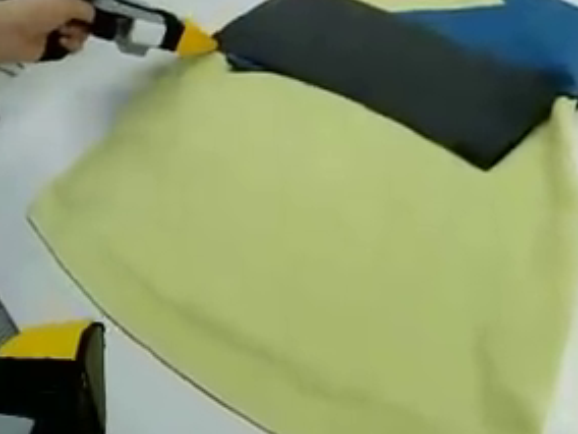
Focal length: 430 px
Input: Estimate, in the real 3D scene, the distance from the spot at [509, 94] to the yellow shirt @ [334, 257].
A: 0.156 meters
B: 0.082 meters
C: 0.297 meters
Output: A: 0.156 meters
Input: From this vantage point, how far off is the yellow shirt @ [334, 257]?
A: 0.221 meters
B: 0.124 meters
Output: A: 0.221 meters
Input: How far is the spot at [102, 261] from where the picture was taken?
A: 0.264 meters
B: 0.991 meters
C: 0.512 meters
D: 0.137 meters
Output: A: 0.264 meters
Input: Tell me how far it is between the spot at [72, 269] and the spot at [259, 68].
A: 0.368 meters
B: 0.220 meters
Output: B: 0.220 meters
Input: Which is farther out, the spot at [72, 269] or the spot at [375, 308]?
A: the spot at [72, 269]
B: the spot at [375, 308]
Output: A: the spot at [72, 269]
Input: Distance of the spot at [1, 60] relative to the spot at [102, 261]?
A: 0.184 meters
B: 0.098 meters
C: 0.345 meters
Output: A: 0.184 meters
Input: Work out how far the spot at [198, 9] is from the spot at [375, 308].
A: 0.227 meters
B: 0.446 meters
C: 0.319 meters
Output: B: 0.446 meters
